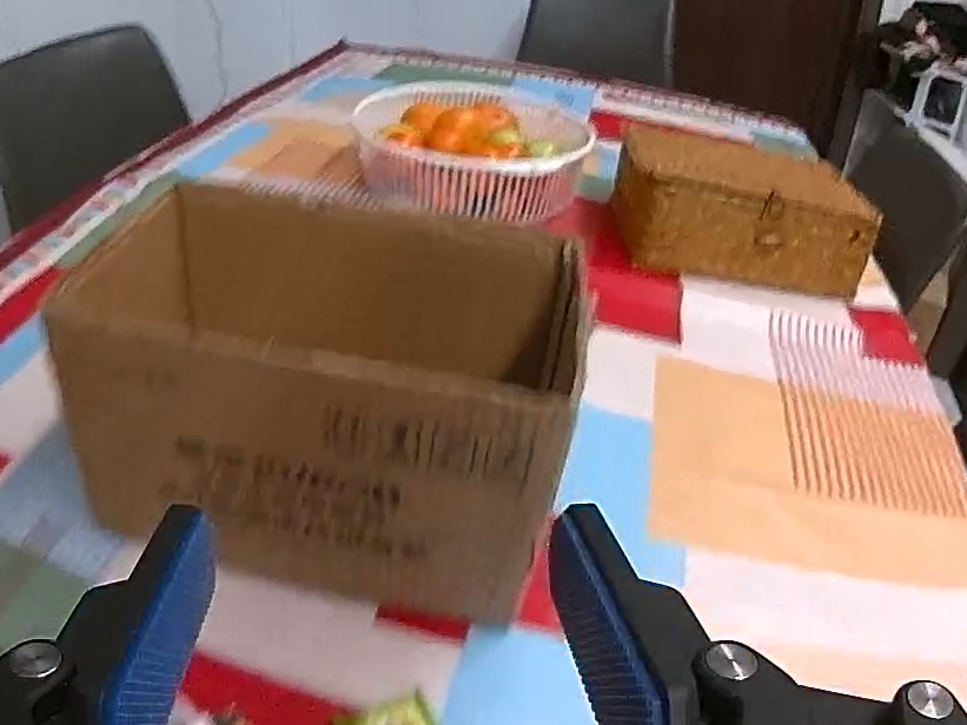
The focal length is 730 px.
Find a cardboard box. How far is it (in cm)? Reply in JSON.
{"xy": [361, 386], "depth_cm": 26.7}
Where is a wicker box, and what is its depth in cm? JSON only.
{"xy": [701, 206], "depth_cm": 60.0}
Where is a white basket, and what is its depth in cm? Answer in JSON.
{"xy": [531, 190], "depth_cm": 67.1}
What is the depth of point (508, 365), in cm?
41.8
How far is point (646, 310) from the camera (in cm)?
58.6
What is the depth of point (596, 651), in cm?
9.3
